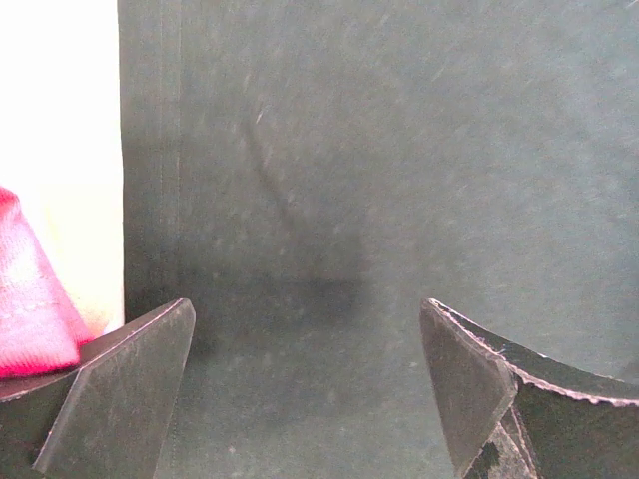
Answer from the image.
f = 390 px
Let me check the distance from pixel x=361, y=87 to pixel x=475, y=184.
[A] 3.5 centimetres
[B] 7.3 centimetres
Answer: B
Pixel x=508, y=126 further away than pixel x=465, y=434?
[A] No
[B] Yes
Answer: B
Which sits closer to the camera, pixel x=527, y=328 or pixel x=361, y=87, in this frame?
[A] pixel x=527, y=328
[B] pixel x=361, y=87
Answer: B
Estimate depth: pixel x=605, y=37.
[A] 9.5 centimetres
[B] 13.7 centimetres
[C] 29.0 centimetres
[D] 19.9 centimetres
Answer: D
What's the distance from my viewpoint to pixel x=475, y=184?
[A] 28.5 centimetres
[B] 19.1 centimetres
[C] 42.4 centimetres
Answer: B
depth of pixel x=115, y=173
[A] 28.3 centimetres
[B] 14.6 centimetres
Answer: B
